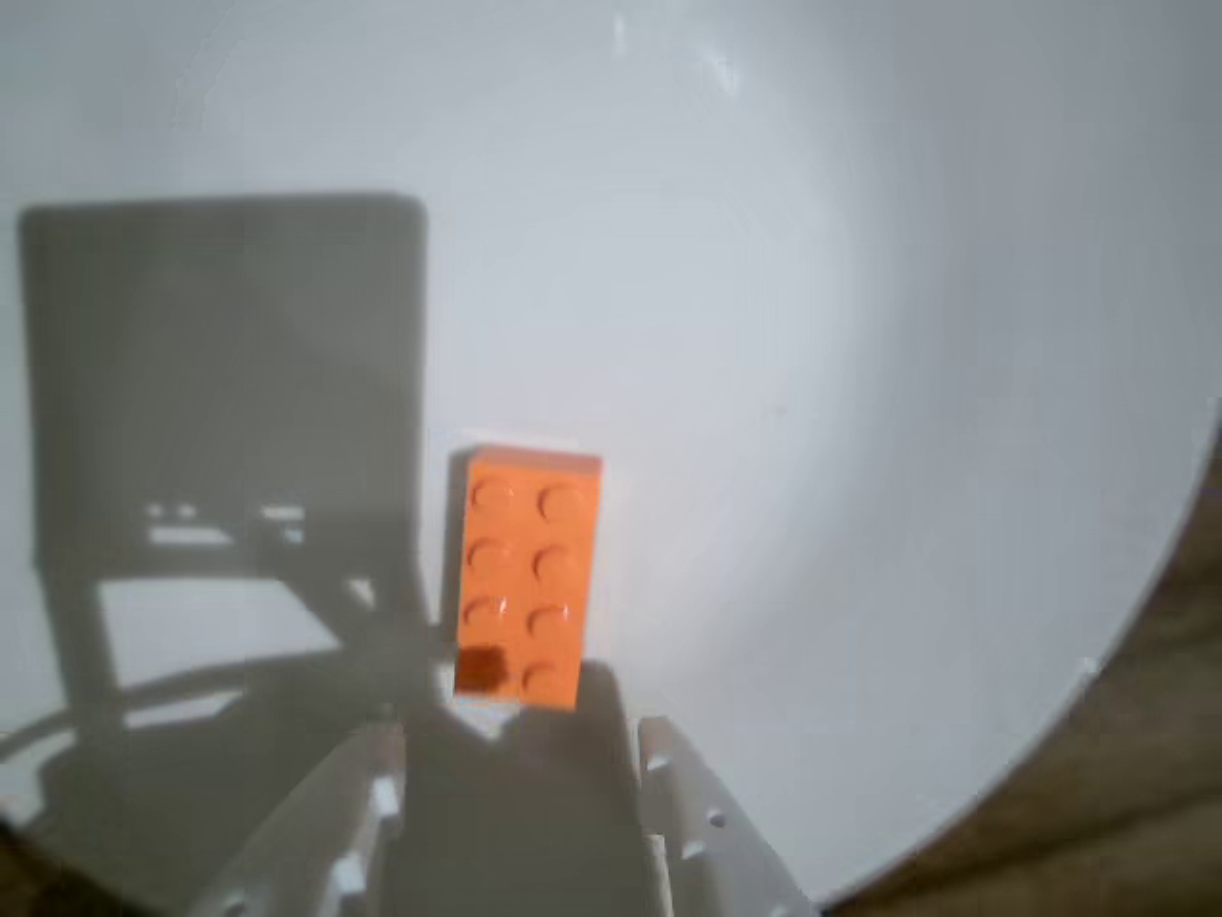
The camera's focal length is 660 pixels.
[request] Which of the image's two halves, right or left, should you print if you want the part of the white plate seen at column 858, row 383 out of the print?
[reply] Left
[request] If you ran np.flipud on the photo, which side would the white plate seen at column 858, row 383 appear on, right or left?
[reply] Right
